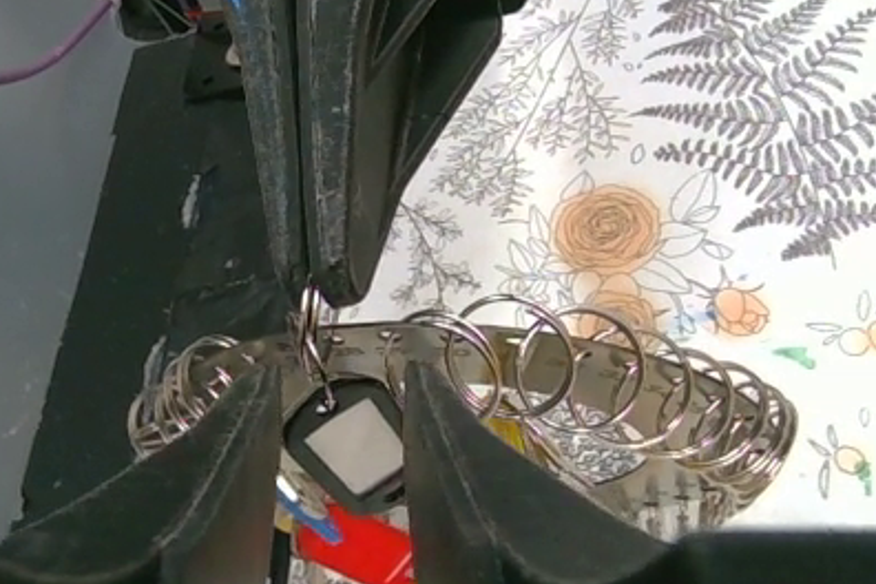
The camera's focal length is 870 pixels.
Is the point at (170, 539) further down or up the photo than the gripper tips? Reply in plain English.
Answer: In the photo, the point at (170, 539) appears further down.
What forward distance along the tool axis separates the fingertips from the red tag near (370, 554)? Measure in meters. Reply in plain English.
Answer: In the gripper's forward direction, the gap from the tips to the red tag near (370, 554) measures 0.022 meters.
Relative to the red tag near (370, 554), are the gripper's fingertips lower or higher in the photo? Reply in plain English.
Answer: The gripper's fingertips are higher in the photo.
